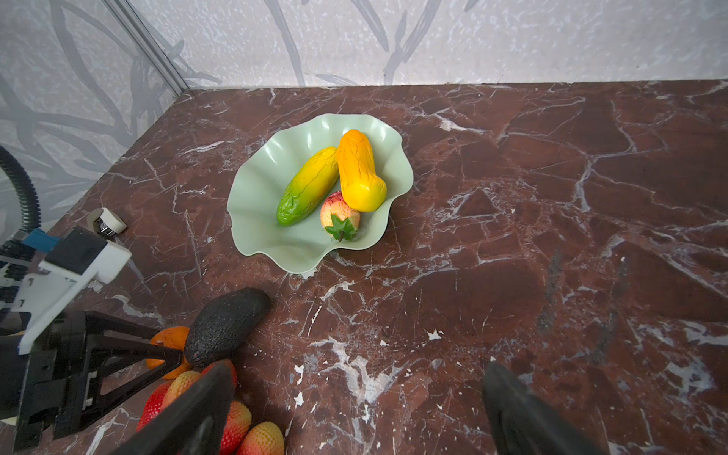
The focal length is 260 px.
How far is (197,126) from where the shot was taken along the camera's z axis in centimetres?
56.4

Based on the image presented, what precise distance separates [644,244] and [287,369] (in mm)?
375

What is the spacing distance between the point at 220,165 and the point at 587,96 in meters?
0.59

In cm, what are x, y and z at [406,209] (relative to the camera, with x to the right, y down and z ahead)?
(6.7, -2.3, 33.3)

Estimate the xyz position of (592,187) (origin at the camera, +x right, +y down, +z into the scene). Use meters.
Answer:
(0.273, -0.045, 0.294)

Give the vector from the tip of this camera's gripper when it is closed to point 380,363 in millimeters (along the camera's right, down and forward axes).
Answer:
(27, 72, 155)

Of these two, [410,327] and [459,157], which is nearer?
[410,327]

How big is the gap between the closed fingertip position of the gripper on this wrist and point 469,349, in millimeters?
189

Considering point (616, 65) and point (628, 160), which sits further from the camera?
point (616, 65)

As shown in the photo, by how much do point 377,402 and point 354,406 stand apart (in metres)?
0.02

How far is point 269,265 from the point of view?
33.6 cm

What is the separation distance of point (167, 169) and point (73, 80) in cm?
29.7

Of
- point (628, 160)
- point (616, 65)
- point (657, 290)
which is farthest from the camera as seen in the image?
point (616, 65)

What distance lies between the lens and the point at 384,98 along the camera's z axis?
466mm

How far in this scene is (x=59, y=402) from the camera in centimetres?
19.5

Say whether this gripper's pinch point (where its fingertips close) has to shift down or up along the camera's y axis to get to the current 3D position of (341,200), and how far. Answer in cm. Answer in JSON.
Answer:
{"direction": "up", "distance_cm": 8.2}

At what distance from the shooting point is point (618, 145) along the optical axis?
12.39 inches

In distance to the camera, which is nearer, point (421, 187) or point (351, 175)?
point (351, 175)

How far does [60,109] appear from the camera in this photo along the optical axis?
1.749ft

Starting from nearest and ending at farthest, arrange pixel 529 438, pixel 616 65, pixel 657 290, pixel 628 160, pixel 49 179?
1. pixel 529 438
2. pixel 657 290
3. pixel 628 160
4. pixel 616 65
5. pixel 49 179

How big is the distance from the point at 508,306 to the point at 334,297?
0.584 feet

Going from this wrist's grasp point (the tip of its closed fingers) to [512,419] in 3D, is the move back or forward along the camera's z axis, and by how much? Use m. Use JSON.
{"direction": "back", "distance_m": 0.018}

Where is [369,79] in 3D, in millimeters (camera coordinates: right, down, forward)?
(31, -285, 523)

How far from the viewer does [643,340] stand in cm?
21.6

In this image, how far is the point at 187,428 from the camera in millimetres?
69

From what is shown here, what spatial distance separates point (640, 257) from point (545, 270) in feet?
0.28

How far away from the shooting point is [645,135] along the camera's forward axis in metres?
0.31
